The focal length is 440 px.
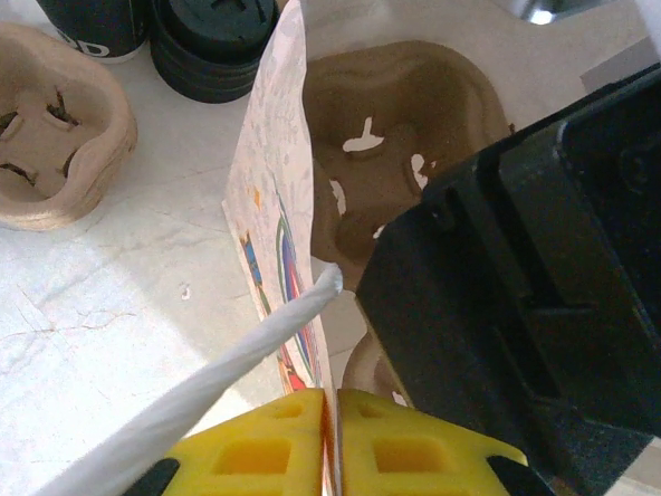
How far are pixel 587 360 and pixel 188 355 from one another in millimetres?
290

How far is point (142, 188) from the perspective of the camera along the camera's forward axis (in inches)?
12.65

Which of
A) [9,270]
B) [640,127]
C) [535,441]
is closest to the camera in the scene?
[640,127]

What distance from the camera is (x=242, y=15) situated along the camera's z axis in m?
0.293

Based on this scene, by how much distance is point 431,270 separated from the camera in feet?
0.276

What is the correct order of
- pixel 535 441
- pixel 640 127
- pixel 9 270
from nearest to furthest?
pixel 640 127, pixel 535 441, pixel 9 270

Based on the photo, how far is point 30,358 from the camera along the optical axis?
0.284 m

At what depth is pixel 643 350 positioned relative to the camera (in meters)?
0.058

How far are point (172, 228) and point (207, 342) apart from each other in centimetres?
8.7

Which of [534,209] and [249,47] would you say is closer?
[534,209]

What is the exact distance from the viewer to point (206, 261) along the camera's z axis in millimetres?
326

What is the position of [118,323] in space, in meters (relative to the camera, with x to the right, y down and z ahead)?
(-0.147, 0.052, 0.303)

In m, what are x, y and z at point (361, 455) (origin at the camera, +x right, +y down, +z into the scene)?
(0.004, 0.030, 0.064)

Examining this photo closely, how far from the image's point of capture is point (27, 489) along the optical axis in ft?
0.894

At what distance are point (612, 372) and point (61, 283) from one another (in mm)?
324

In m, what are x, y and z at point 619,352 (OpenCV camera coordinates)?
(0.040, 0.015, 0.061)

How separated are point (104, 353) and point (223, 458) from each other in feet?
0.892

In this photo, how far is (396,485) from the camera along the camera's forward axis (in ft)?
0.189

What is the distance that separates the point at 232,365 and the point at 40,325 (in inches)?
11.40

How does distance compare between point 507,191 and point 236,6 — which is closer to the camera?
point 507,191

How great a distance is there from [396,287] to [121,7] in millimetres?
274

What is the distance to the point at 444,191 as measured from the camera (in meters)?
0.079

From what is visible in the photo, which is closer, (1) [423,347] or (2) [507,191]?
(2) [507,191]
